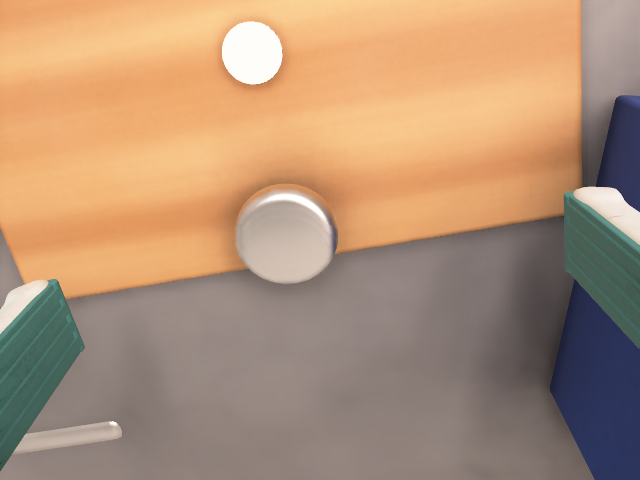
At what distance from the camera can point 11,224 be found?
0.224m

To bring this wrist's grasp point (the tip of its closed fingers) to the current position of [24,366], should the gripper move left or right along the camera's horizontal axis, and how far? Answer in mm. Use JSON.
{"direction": "left", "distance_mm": 72}

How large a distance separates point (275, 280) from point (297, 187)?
0.034 metres

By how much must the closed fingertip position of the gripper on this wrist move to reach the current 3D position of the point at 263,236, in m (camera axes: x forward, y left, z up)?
(0.028, 0.016, 0.011)

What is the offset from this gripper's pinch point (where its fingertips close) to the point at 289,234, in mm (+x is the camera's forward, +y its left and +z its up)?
(28, 8, 11)

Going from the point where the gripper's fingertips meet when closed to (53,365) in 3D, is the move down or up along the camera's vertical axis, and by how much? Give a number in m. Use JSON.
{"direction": "down", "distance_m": 0.025}

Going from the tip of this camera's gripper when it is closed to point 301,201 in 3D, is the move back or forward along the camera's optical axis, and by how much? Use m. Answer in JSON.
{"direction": "forward", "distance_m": 0.024}

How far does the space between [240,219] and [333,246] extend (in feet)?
0.108

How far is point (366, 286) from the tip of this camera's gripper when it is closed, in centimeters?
7.3

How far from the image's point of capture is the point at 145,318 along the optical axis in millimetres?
247

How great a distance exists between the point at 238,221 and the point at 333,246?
0.110 ft

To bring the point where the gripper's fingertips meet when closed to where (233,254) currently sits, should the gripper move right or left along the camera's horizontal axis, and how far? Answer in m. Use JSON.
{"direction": "left", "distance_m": 0.031}

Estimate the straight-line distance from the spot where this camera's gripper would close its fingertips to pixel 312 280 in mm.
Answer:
68

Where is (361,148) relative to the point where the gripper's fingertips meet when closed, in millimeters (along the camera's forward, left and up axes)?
(41, -18, 42)

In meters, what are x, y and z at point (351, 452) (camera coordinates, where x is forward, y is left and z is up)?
(0.276, -0.015, -0.099)

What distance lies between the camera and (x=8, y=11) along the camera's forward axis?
194 mm

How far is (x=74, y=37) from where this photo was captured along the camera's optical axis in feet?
0.648

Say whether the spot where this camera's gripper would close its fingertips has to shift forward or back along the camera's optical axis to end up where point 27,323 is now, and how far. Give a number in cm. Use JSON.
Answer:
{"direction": "back", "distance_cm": 1.9}

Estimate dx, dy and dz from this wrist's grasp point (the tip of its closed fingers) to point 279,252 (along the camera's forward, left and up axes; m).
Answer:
(0.031, 0.011, 0.005)

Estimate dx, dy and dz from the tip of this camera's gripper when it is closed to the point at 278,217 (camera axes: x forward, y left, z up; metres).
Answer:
(0.026, 0.011, 0.017)
